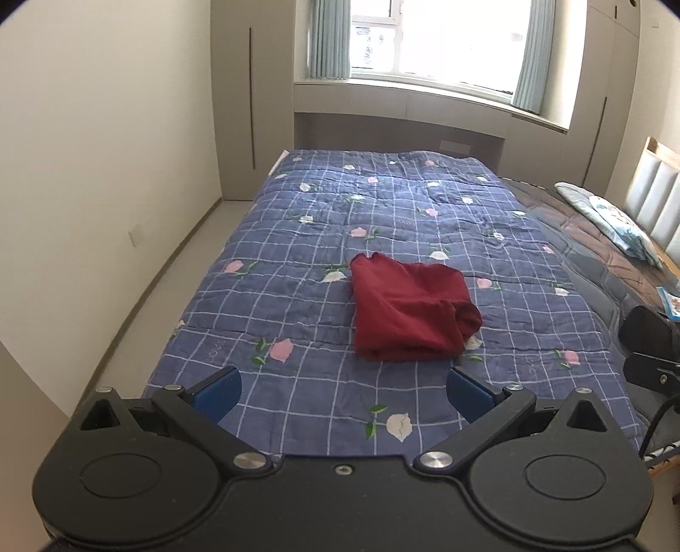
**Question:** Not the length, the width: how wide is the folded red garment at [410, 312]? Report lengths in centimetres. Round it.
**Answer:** That'd be about 22 centimetres.

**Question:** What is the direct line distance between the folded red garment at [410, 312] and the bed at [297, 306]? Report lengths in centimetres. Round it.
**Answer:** Straight line: 22 centimetres.

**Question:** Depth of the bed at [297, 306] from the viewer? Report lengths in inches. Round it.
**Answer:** It's about 25 inches away.

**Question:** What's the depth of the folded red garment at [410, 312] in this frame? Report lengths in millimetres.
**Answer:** The camera is 578 millimetres from the folded red garment at [410, 312].

